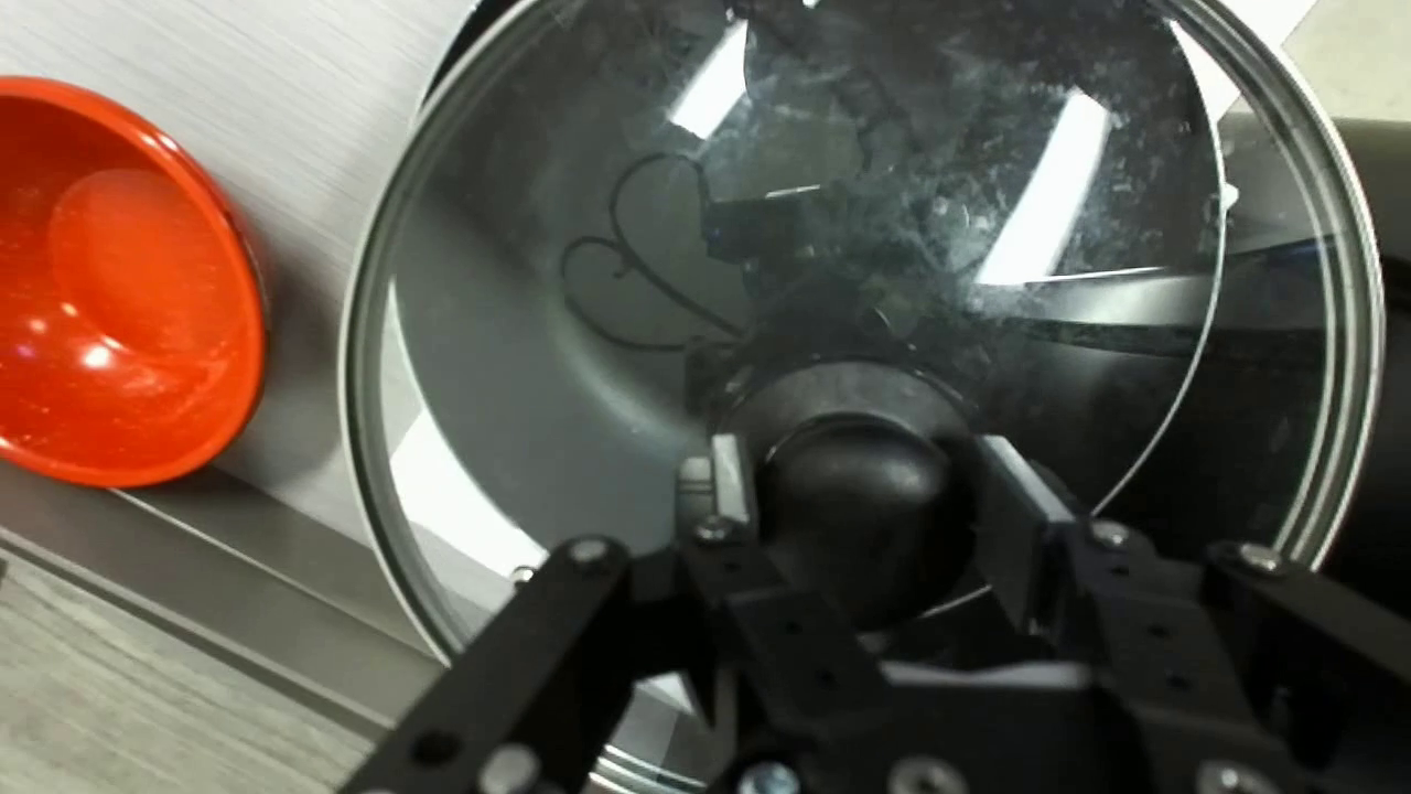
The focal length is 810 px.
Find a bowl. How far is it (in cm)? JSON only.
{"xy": [127, 291], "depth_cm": 36.4}
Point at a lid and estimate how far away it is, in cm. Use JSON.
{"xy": [838, 277], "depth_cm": 17.4}
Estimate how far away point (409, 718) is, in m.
0.088
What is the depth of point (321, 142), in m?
0.346
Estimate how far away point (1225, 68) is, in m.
0.162
